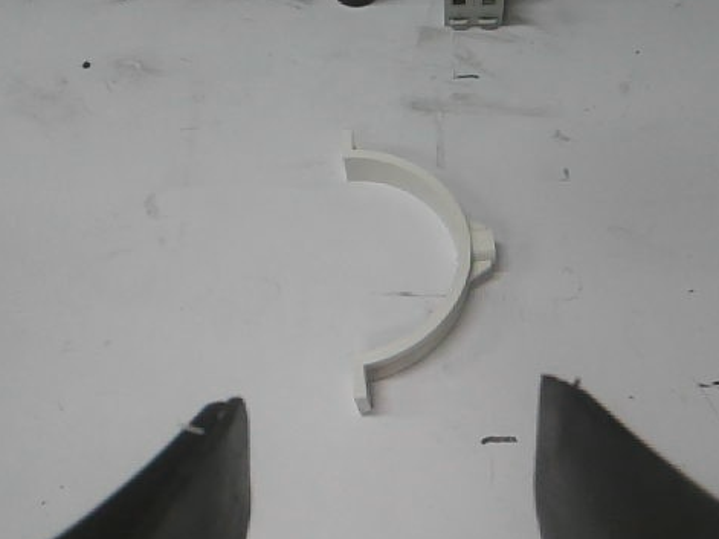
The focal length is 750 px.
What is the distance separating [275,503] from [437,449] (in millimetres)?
73

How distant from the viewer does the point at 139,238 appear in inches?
15.89

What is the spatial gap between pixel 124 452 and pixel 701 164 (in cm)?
31.8

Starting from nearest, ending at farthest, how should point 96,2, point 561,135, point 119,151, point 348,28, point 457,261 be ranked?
point 457,261 → point 561,135 → point 119,151 → point 348,28 → point 96,2

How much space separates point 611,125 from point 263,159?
193 millimetres

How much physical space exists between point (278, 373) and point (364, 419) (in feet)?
0.154

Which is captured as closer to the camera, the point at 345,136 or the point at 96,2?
the point at 345,136

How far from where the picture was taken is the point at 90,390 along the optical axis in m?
0.364

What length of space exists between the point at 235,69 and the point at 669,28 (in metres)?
0.259

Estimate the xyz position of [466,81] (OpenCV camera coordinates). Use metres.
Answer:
(0.062, -0.109, 0.433)

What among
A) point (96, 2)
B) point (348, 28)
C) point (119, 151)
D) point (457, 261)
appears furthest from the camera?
point (96, 2)

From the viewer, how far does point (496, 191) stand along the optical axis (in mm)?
394

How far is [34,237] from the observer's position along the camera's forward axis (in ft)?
1.349

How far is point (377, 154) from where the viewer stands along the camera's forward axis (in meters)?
0.393

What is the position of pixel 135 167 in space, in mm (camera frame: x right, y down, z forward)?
(-126, -58, 428)

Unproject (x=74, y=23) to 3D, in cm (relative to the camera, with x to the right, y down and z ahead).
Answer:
(-18.5, -15.9, 49.2)

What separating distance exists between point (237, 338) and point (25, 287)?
4.65 inches

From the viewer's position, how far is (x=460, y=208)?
1.222 feet

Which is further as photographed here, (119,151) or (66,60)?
(66,60)

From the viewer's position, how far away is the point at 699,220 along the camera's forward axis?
37.2cm

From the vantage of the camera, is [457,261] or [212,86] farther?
[212,86]

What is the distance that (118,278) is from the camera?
392 millimetres

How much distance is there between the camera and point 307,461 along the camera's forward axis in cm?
33.6
